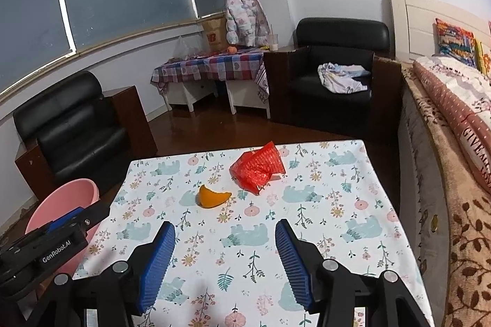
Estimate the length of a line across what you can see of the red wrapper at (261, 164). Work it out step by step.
Physical size ≈ 8.4 cm
Edge pixels: (239, 183), (278, 151)
Size in the image = √((278 − 239)² + (183 − 151)²) = 50 px
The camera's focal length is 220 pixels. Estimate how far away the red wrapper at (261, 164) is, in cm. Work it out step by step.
Depth = focal length × physical size / size in the image = 220 × 8.4 / 50 = 37.0 cm
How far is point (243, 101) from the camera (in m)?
1.712
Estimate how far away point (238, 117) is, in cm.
176.7
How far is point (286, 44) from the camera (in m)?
1.657
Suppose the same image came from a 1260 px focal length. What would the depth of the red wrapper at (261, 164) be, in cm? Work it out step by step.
Depth = focal length × physical size / size in the image = 1260 × 8.4 / 50 = 211.7 cm
